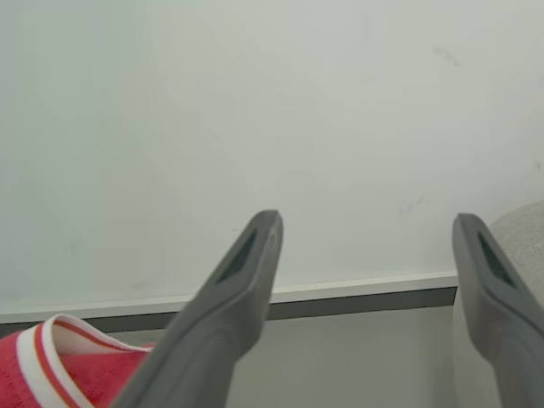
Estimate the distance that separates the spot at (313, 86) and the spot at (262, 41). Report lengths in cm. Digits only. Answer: 8.6
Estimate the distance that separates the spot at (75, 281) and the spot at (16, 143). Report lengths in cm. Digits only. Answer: 25.7
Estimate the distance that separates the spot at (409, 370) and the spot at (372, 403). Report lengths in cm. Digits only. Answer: 7.7
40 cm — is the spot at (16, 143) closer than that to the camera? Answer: no
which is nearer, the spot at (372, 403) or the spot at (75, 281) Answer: spot at (372, 403)
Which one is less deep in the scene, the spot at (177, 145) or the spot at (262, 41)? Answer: spot at (262, 41)
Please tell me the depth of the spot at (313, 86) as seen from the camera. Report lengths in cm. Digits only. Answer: 59.1
